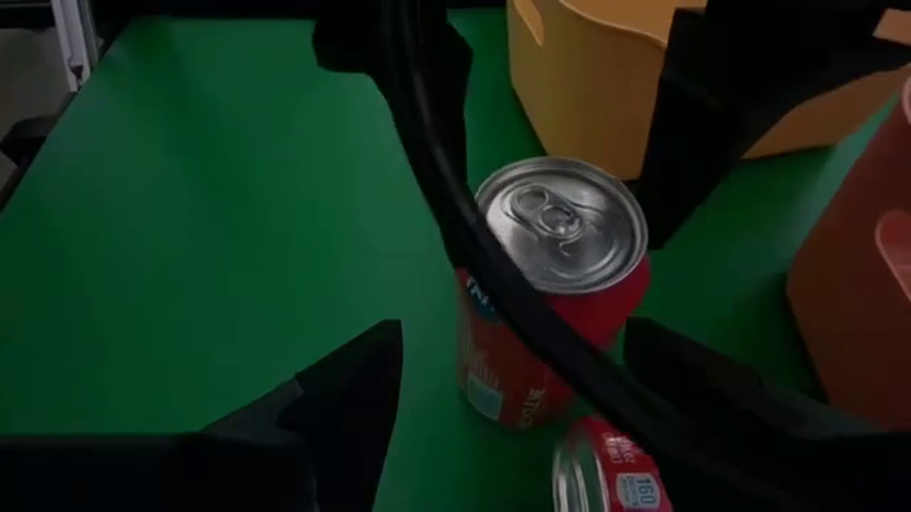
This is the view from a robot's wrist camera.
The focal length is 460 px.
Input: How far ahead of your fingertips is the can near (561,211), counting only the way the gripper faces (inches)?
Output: Approx. 2.0 in.
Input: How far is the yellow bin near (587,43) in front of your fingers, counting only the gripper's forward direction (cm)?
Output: Approx. 15.9 cm.
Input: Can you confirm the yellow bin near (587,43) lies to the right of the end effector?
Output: Yes.
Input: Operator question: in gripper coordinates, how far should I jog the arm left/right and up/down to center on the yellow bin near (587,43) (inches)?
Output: 2.1 in to the right, 3.0 in up.
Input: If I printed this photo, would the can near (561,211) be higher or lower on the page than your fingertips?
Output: Higher.
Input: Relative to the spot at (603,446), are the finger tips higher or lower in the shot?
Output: Higher.
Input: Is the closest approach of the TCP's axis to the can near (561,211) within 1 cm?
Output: No.
